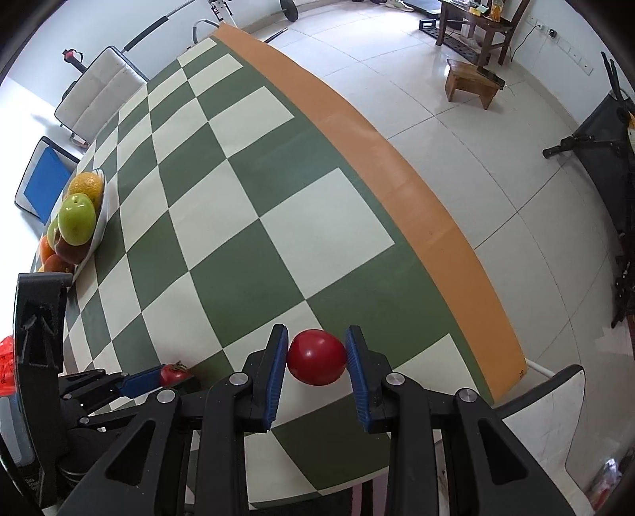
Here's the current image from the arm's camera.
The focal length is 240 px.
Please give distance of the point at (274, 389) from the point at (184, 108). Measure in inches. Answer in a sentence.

Measured in 3D, the distance from the point at (274, 389) to the point at (184, 108) is 13.2 in.

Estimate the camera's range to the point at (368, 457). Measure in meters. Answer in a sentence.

In this image, the depth of the point at (368, 457) is roughly 0.144 m.

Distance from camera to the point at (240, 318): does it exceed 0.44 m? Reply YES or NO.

NO

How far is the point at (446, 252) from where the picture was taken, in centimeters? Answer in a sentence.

From where the picture was taken, the point at (446, 252) is about 15.6 cm away.

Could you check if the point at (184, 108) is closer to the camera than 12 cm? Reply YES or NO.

NO

